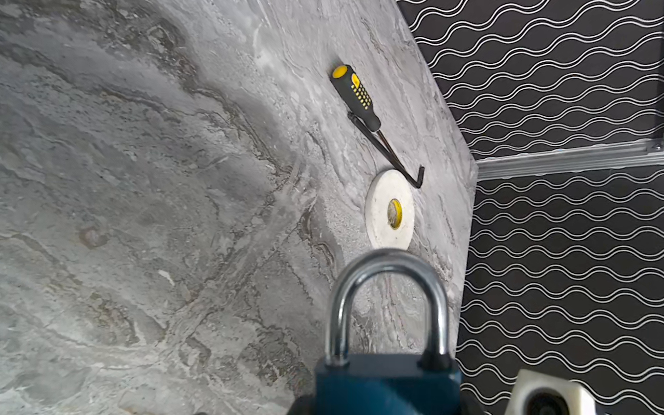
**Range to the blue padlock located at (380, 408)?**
0.080 m

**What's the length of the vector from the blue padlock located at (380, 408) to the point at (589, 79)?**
0.725 m

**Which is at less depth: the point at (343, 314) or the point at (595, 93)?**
the point at (343, 314)

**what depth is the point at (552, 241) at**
0.686 m

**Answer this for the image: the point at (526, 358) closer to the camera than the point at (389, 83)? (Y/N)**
N

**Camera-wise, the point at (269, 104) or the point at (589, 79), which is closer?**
the point at (269, 104)

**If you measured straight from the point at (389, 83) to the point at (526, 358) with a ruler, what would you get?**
0.543 m

